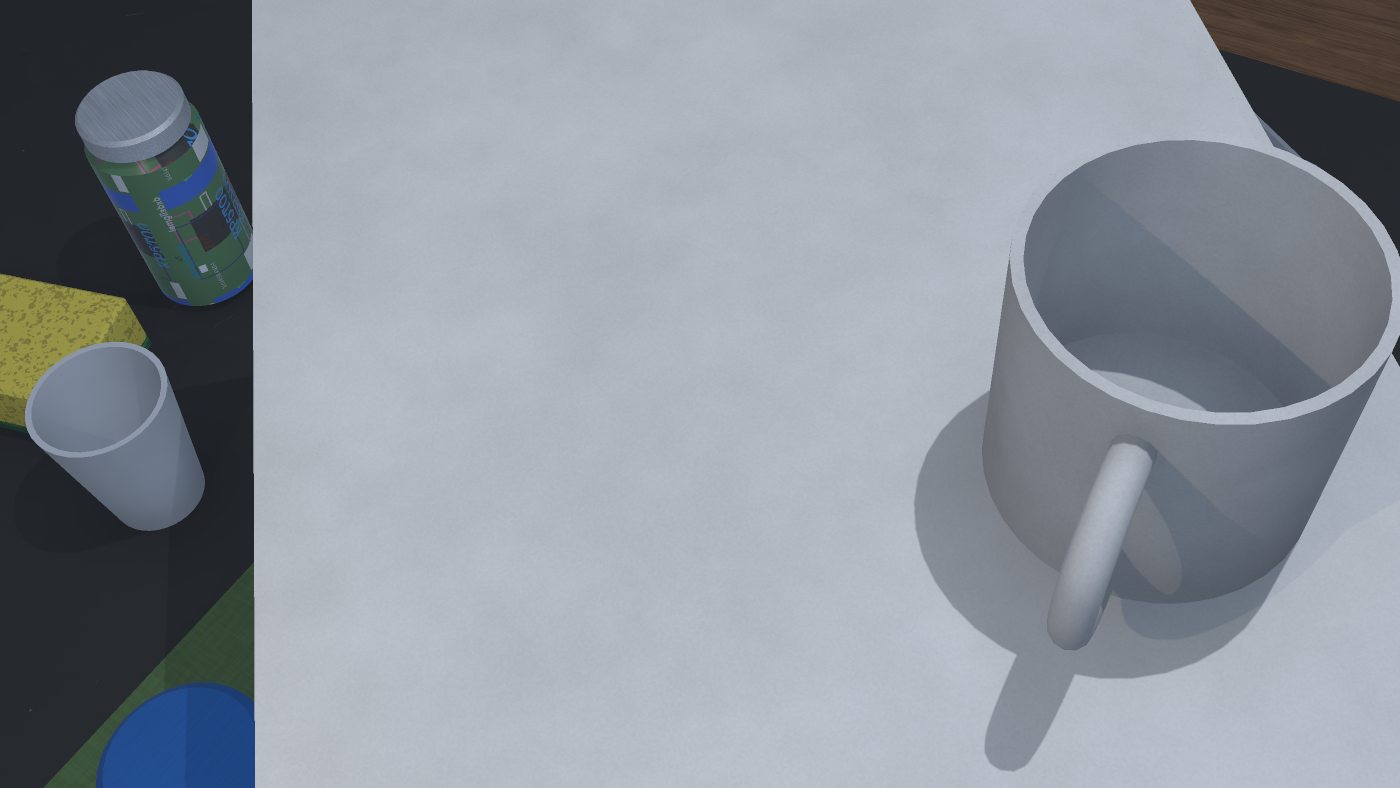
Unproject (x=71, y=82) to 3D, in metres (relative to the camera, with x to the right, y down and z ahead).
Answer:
(-0.407, -0.202, 0.979)

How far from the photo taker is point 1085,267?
38.6 cm

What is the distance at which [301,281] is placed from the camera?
0.45 m

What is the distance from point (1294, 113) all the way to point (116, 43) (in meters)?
0.74

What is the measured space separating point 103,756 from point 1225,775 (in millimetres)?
414

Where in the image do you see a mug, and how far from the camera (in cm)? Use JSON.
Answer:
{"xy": [1186, 324], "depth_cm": 40.5}

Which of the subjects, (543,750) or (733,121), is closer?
(543,750)

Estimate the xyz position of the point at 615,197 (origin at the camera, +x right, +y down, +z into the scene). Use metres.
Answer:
(-0.026, -0.060, 0.461)

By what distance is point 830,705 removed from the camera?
0.36m

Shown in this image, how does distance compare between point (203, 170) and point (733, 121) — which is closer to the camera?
point (733, 121)

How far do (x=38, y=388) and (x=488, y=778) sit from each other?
46.5 cm

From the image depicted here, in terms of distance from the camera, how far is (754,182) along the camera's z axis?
18.15 inches

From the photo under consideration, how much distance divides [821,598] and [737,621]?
2.2 cm

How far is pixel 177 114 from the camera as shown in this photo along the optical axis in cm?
76.4

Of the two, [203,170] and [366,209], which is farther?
[203,170]

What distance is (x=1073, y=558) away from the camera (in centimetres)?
31.1

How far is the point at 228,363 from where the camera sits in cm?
83.3

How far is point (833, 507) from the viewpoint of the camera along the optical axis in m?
0.39
